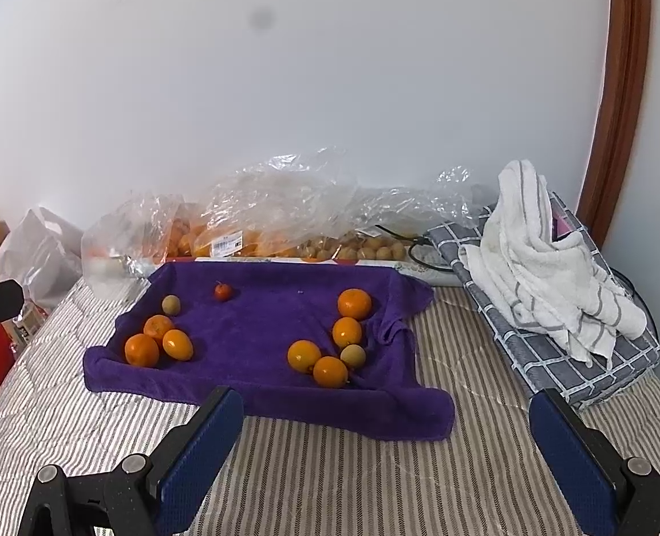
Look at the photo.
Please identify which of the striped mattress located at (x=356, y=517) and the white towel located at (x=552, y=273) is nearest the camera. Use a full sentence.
In the depth comparison of the striped mattress located at (x=356, y=517) and the white towel located at (x=552, y=273), the closer one is the striped mattress.

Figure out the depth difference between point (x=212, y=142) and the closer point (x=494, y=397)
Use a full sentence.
Taking point (x=494, y=397) as the reference, point (x=212, y=142) is farther away by 9.8 inches.

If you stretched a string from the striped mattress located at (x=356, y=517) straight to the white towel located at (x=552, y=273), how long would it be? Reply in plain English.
Straight-line distance, the striped mattress located at (x=356, y=517) to the white towel located at (x=552, y=273): 12.2 inches.

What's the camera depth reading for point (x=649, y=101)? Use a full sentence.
In this image, the depth of point (x=649, y=101) is roughly 13.3 inches.

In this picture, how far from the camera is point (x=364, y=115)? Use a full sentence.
As far as I can tell, point (x=364, y=115) is 20.1 inches from the camera.

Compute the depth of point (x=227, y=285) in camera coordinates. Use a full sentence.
The depth at point (x=227, y=285) is 18.3 inches.

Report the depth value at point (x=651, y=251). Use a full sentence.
The range from the camera to point (x=651, y=251) is 15.1 inches.

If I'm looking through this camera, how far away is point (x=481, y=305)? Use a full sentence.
In this image, the depth of point (x=481, y=305) is roughly 14.5 inches.

